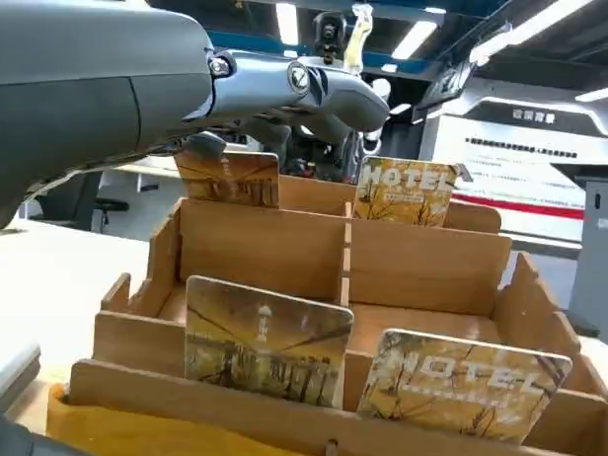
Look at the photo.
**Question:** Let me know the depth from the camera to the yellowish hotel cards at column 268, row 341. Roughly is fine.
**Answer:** 13 cm

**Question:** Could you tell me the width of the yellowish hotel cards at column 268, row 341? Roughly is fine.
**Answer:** 5 cm

